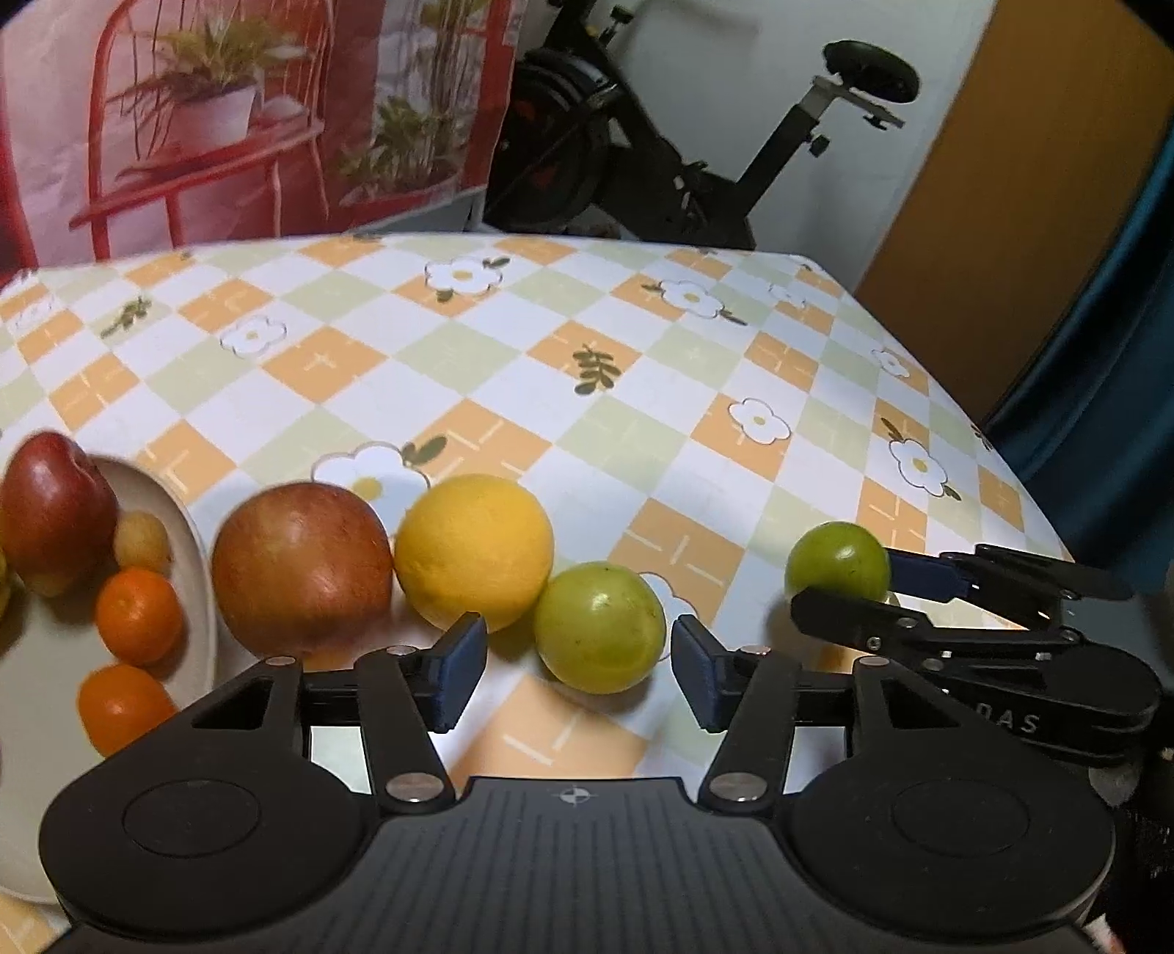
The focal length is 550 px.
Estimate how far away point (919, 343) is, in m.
0.75
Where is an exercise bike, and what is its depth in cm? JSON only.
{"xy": [560, 164], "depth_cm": 115.4}
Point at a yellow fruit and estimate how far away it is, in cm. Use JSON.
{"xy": [475, 544], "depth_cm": 17.1}
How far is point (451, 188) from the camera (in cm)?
108.2
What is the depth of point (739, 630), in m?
0.23
